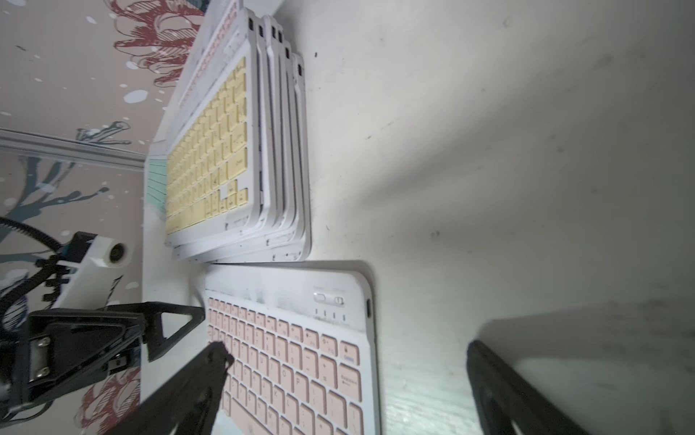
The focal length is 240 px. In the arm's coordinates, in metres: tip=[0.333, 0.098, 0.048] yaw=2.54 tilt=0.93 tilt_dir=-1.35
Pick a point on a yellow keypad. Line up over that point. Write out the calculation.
Yellow keypad: pixel (210, 158)
Going straight down, the gripper lands at: (398, 331)
Error right in the picture: about -0.158 m
Error up in the picture: about 0.109 m
Picture right, in the arm's axes = (cos(yaw), sin(yaw)) = (cos(2.54), sin(2.54)) = (-0.824, 0.566)
Picture up, in the arm's axes = (-sin(yaw), cos(yaw)) = (-0.566, -0.824)
Move = error right * picture right + error up * picture up = -0.158 * (-0.824, 0.566) + 0.109 * (-0.566, -0.824) = (0.068, -0.179) m
Target = tip + move = (0.333, 0.098) + (0.068, -0.179) = (0.401, -0.081) m
Length of the move = sqrt(0.068^2 + (-0.179)^2) = 0.191 m
Lined up already (within 0.02 m)? 0.191 >= 0.02, so no
